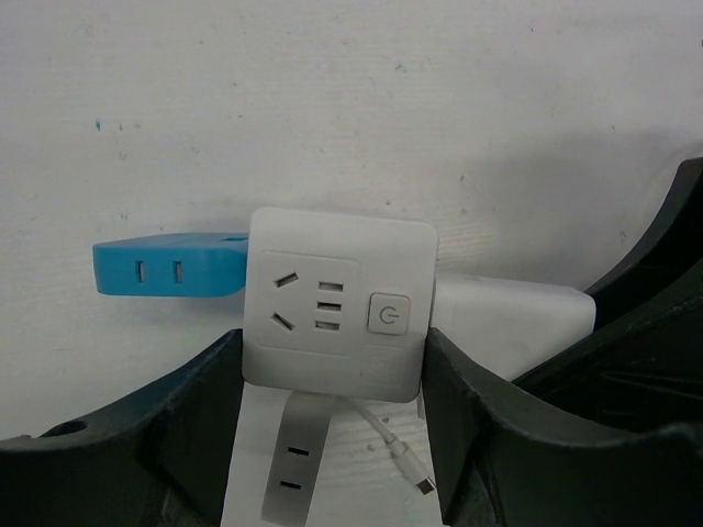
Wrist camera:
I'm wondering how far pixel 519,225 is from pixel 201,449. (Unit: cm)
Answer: 19 centimeters
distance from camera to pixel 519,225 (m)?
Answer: 0.24 meters
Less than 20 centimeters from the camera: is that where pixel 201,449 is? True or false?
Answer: true
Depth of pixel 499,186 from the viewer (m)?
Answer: 0.24 meters
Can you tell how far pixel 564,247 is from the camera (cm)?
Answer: 24 centimeters
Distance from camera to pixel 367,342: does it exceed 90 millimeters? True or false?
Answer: true
